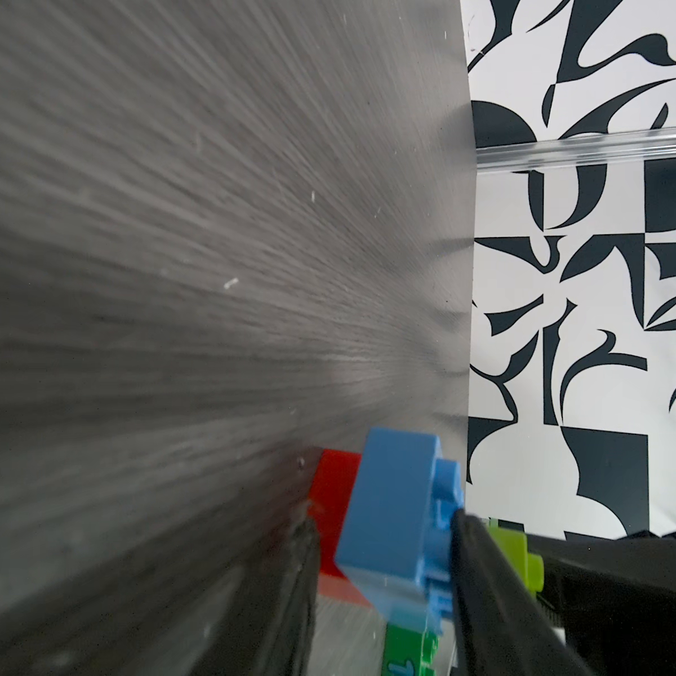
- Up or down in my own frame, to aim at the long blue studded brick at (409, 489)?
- up
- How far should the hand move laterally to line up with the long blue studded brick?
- 0.7 cm to the right
